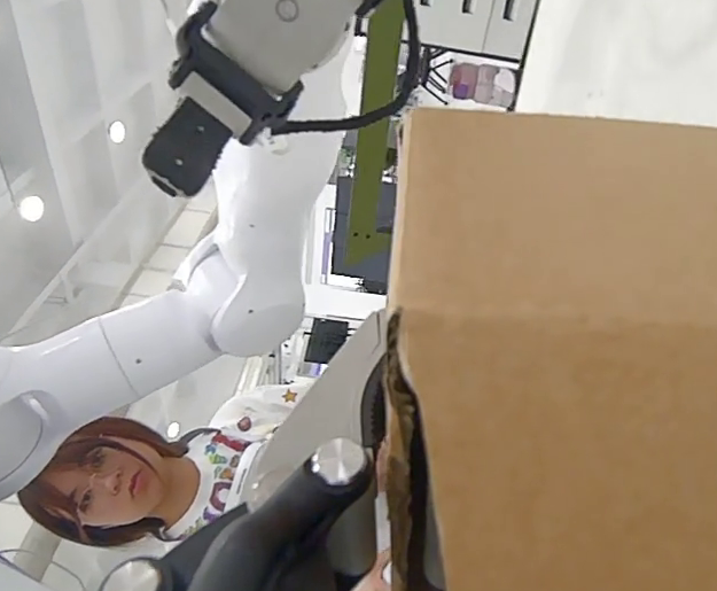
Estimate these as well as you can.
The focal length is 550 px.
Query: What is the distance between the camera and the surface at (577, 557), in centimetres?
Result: 5.0 centimetres.
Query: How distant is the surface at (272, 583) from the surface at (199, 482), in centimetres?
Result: 89.7 centimetres.
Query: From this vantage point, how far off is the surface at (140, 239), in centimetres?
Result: 597.1 centimetres.
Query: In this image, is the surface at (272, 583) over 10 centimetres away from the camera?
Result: No.
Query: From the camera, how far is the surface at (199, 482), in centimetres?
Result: 89.4 centimetres.
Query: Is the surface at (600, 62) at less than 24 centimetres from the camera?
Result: No.
